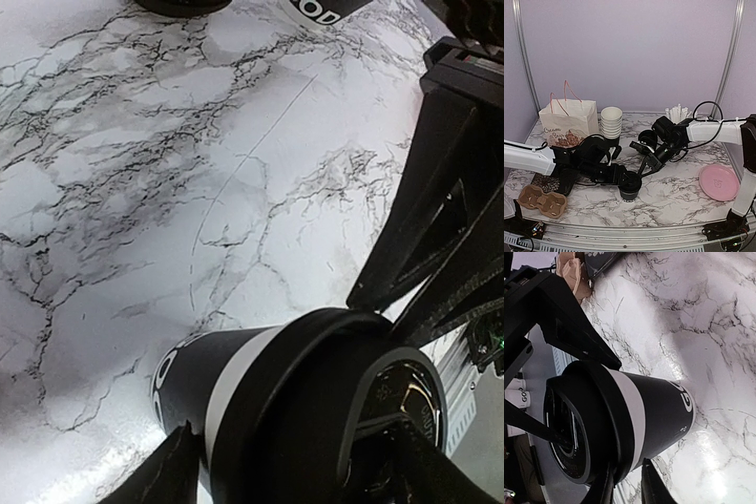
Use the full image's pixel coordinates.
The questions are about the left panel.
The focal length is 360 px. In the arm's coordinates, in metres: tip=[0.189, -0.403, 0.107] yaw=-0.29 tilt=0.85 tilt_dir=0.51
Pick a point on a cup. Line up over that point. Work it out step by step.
Cup: pixel (185, 383)
Going straight down, the gripper lands at: (294, 444)
Offset right in the picture ≈ -0.016 m
Offset up in the picture ≈ 0.012 m
Picture right, in the arm's axes = (cos(yaw), sin(yaw)) = (cos(-0.29), sin(-0.29)) = (0.958, -0.286)
Picture up, in the arm's axes = (-sin(yaw), cos(yaw)) = (0.286, 0.958)
Move = offset right × picture right + offset up × picture up = -0.016 × (0.958, -0.286) + 0.012 × (0.286, 0.958) = (-0.012, 0.016) m
Goal = tip + move = (0.189, -0.403) + (-0.012, 0.016) = (0.177, -0.387) m
Length of the move = √((-0.012)² + 0.016²) = 0.02000 m
Lined up to begin with (within 0.02 m)? 0.02000 ≥ 0.02, so no
